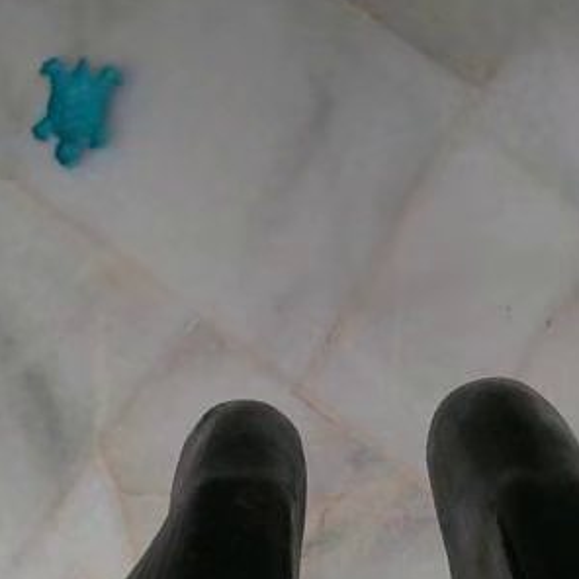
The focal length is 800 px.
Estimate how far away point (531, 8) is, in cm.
65.0
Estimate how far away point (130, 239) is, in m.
0.688
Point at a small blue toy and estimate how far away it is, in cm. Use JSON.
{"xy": [81, 96], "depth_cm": 67.9}
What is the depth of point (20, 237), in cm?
70.2
